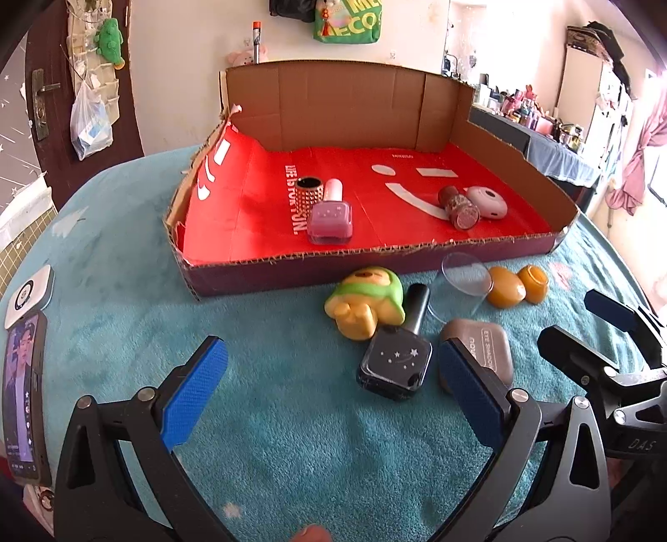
Prompt: Which horizontal direction in the frame leads the cardboard box at 297,104 to the brown eyeshadow case at 485,339?
(a) right (b) left
Response: (a)

Prompt: Against the pink nail polish bottle at 329,219, is the brown eyeshadow case at 485,339 farther from or nearer to the camera? Choose farther or closer.
(a) farther (b) closer
Response: (b)

Prompt: Would the pink nail polish bottle at 329,219 be narrow enough for fingers opened to 60 mm?
(a) Yes (b) No
Response: (a)

